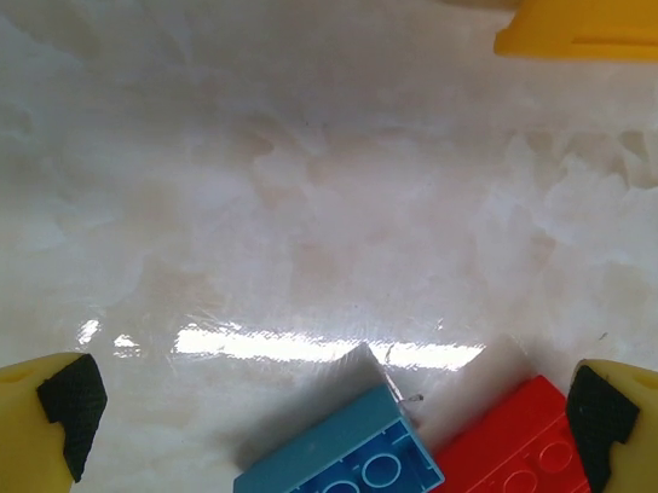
Operator: For the slowest grab of the red lego at 507,458, should the gripper parked at the left or right edge of the picture be used?
Robot: left
Operator: Is a left pan the correct fix for the red lego at 507,458 being off-centre?
Robot: no
